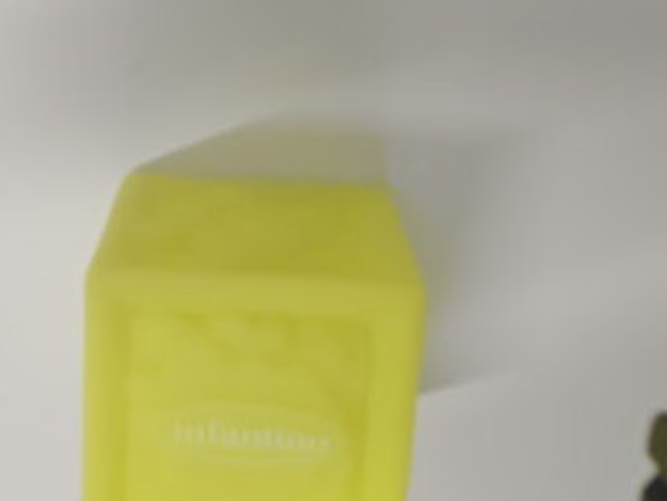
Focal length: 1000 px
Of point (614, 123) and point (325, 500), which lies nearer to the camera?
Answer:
point (325, 500)
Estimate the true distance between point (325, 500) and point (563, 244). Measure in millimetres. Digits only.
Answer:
78
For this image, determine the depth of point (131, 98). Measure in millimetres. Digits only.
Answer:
198
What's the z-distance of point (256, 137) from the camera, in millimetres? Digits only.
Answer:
203
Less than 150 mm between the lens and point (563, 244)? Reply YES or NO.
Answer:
NO
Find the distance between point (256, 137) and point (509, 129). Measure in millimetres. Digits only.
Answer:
52
